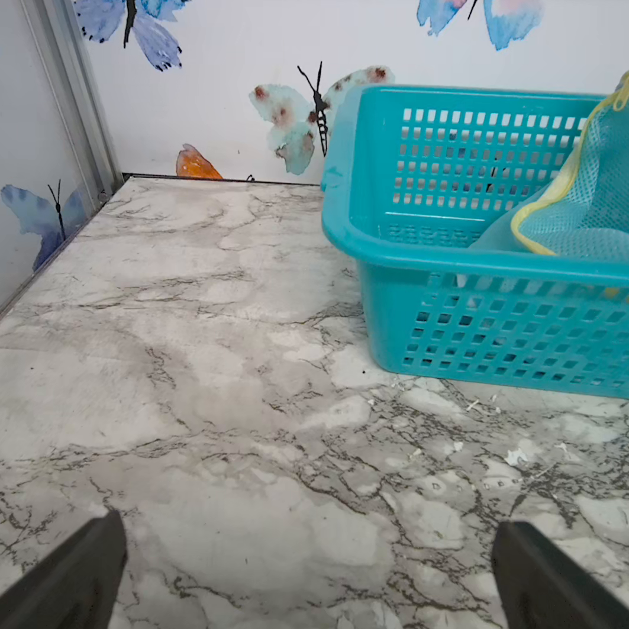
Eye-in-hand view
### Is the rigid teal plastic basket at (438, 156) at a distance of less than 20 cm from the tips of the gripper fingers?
no

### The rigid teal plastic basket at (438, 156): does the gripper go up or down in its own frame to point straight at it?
up

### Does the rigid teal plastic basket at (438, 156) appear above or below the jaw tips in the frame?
above

